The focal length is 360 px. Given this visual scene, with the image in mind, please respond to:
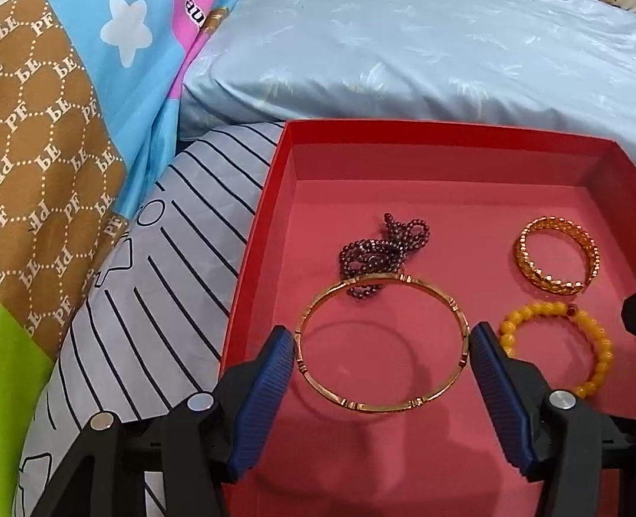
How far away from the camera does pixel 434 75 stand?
26.3cm

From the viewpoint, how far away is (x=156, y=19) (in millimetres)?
248

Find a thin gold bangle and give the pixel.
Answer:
(378, 406)

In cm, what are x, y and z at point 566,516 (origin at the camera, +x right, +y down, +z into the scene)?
(3.8, 4.4, 3.7)

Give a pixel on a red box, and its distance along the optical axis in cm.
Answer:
(255,229), 15.9 cm

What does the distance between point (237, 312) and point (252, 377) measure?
0.049 metres

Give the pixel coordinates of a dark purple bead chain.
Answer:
(381, 249)

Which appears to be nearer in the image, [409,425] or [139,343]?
[409,425]

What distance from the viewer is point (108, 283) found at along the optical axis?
0.681 feet

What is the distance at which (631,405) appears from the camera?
12.3cm

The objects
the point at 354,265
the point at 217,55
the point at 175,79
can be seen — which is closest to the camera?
the point at 354,265

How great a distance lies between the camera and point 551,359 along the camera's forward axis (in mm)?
151

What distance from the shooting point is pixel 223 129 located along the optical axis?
30.3 cm

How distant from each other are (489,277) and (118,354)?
21.2 cm

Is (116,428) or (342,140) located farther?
(342,140)

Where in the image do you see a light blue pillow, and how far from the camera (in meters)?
(467,46), 0.313 meters

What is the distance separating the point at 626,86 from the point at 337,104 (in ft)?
1.169

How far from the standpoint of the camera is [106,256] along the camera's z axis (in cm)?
22.7

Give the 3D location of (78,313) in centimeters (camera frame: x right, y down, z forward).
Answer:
(-15.7, 3.8, 19.7)

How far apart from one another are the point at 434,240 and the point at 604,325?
115 millimetres

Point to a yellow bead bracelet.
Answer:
(593, 341)

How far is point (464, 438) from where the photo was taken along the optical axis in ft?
0.448

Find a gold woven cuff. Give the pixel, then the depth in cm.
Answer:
[556,254], 18.8 cm
